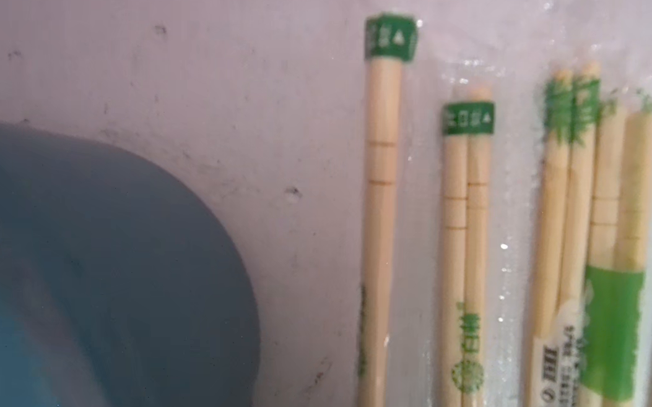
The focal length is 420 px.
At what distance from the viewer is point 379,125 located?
0.282ft

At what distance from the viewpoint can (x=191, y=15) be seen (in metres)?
0.100

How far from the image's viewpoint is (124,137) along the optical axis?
105 mm

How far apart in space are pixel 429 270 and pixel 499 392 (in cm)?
3.3

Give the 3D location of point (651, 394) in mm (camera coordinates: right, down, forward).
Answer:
(74, 41, 84)

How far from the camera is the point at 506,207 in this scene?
0.090 metres

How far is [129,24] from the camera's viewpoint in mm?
103

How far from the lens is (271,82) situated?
0.321ft

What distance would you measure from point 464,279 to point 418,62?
0.046m

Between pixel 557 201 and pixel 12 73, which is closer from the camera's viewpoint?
pixel 557 201

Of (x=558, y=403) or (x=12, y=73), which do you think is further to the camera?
(x=12, y=73)

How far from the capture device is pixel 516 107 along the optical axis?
8.9cm

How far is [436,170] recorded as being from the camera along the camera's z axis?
0.093 m

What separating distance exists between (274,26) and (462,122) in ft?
0.150

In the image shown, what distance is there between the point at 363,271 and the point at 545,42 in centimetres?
5.9

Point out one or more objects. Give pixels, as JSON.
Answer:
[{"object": "storage box", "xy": [62, 300]}]

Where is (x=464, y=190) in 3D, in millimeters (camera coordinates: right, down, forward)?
(31, -3, 90)
